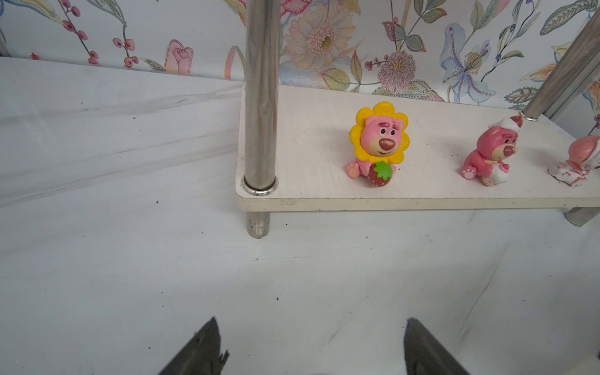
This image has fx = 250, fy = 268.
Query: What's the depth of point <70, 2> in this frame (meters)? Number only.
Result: 0.419
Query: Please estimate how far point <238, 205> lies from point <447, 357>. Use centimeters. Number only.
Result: 17.6
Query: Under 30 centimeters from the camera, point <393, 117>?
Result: yes
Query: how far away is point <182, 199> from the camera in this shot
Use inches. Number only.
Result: 11.0
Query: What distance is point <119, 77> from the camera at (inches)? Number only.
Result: 16.7
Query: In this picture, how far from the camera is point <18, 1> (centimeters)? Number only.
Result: 41.0
